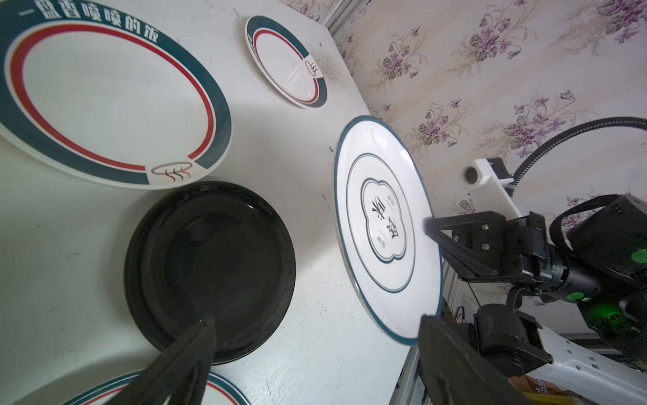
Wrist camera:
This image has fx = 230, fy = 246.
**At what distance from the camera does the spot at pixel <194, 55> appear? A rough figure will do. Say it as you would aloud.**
Twenty-nine centimetres.

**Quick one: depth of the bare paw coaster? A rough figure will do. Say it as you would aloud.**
Not found.

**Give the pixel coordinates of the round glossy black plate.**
<210, 270>

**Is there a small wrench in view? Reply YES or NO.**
NO.

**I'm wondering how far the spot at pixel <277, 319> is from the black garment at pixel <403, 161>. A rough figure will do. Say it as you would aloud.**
Not visible.

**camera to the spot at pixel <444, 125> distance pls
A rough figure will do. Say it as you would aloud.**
Sixty-three centimetres.

